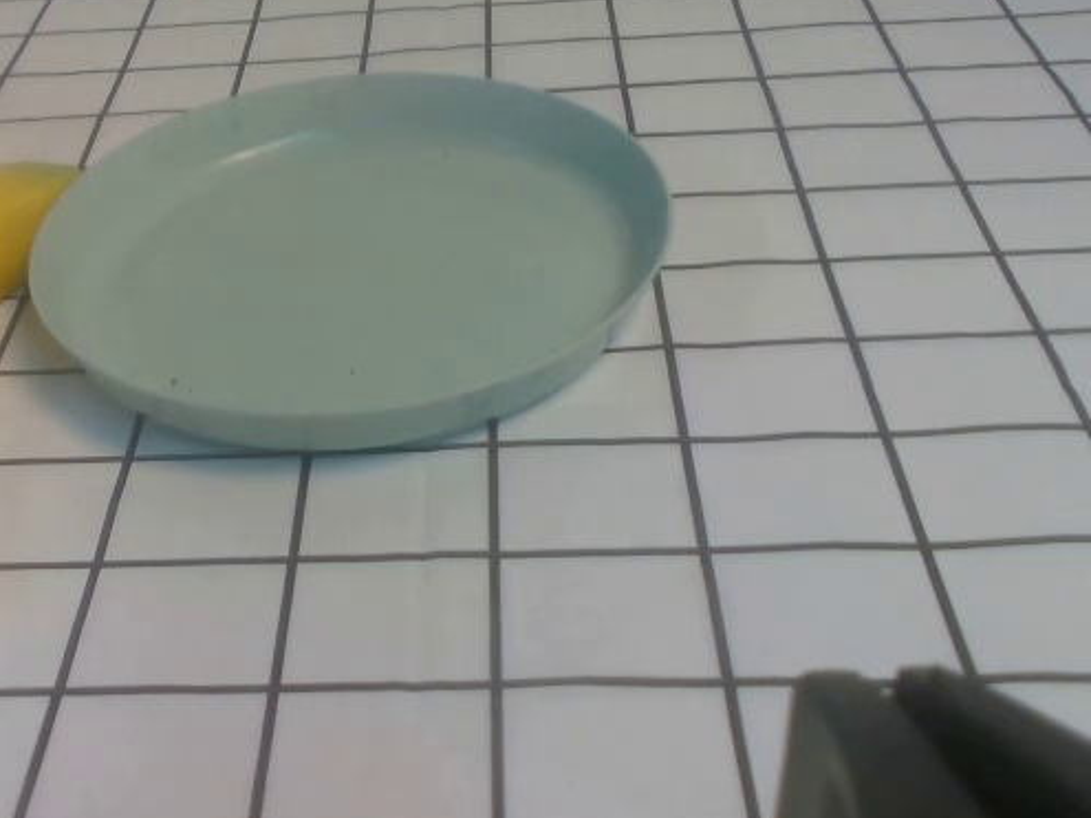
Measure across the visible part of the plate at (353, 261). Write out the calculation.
Physical size: about 17.9 cm
Edge pixels: (31, 262), (660, 262)
Size in pixels = 660 - 31 = 629 px
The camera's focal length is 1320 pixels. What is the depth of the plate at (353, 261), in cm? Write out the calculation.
Distance from the camera = focal length * physical size / size in pixels = 1320 * 17.9 / 629 = 37.6 cm
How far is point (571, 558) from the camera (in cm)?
31.3
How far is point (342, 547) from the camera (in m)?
0.320
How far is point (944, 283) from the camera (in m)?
0.382
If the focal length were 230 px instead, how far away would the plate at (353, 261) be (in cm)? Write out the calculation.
Distance from the camera = focal length * physical size / size in pixels = 230 * 17.9 / 629 = 6.5 cm
